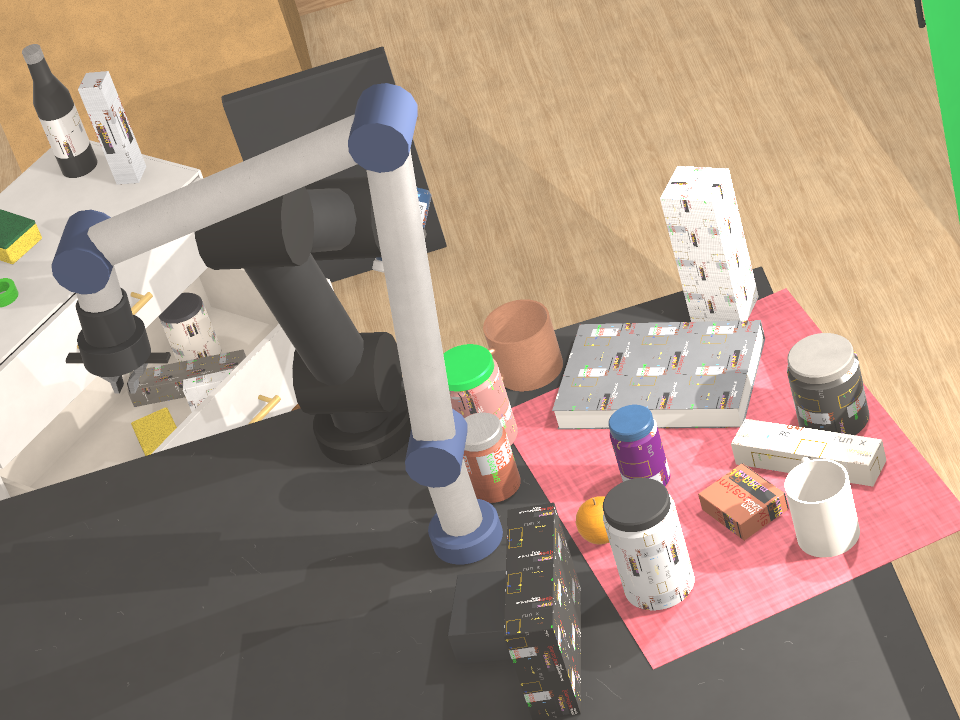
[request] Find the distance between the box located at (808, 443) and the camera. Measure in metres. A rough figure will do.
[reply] 3.5 m.
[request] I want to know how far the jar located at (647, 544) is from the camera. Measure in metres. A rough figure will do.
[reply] 3.3 m.
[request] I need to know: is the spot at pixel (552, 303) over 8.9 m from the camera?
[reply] No.
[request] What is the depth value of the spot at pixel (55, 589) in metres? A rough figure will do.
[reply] 3.7 m.
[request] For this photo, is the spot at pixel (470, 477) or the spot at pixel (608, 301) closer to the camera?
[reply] The spot at pixel (470, 477).
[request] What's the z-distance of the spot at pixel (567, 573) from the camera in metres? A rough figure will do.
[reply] 3.3 m.
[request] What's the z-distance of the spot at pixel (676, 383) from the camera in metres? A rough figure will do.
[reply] 3.6 m.
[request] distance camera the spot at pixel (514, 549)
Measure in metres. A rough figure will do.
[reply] 3.3 m.
